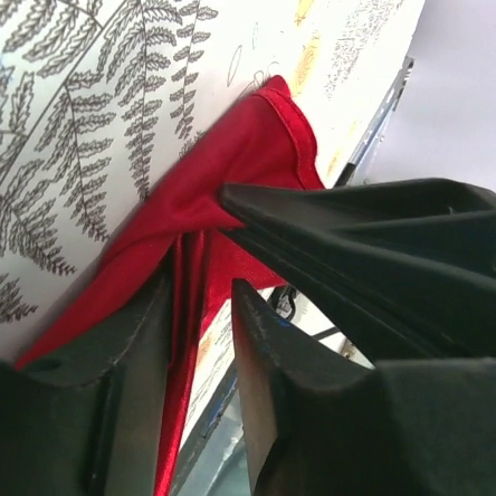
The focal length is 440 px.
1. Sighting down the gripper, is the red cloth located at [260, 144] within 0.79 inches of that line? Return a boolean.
false
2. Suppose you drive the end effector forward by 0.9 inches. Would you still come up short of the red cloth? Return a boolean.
true
